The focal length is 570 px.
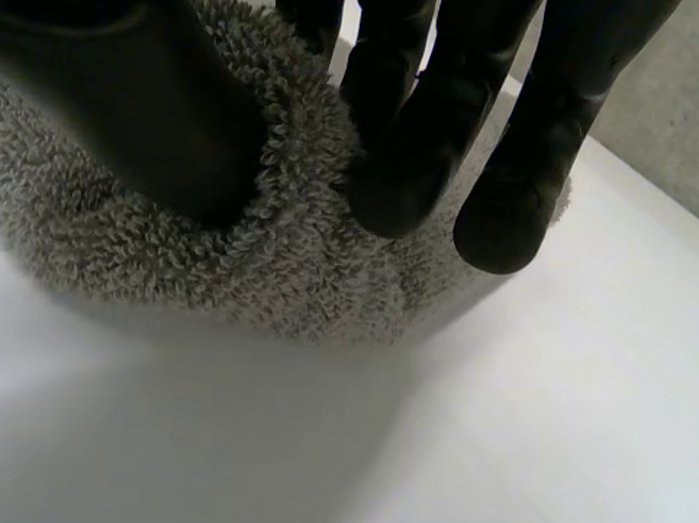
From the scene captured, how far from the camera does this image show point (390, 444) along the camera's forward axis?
0.456ft

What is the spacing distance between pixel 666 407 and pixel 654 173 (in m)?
0.454

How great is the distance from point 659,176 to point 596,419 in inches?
19.54

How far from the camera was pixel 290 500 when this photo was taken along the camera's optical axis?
115 millimetres

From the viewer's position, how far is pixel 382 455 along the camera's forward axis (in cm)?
13.5

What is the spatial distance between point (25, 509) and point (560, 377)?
16.7cm

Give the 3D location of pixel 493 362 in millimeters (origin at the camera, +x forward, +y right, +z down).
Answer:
(186, 46, 33)

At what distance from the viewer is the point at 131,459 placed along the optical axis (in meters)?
0.104

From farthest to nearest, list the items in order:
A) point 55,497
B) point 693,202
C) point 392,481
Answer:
point 693,202 → point 392,481 → point 55,497

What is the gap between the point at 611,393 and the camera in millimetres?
211

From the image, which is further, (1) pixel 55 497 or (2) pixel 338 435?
(2) pixel 338 435

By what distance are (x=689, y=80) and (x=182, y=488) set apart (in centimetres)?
63.6

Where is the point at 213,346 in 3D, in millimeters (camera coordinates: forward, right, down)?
(131, -31, 20)

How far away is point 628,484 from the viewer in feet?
0.573

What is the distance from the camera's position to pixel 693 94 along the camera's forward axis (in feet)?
1.895

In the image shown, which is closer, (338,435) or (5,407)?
(5,407)

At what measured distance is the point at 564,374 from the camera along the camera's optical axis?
0.203 meters

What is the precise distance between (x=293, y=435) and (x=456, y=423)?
51mm

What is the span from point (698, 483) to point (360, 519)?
0.138 metres

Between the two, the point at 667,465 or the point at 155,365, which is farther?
the point at 667,465

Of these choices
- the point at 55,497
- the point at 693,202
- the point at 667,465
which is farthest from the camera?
the point at 693,202

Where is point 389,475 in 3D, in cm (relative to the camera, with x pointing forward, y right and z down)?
(13.2, 0.9, 5.0)

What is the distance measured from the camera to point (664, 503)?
176mm
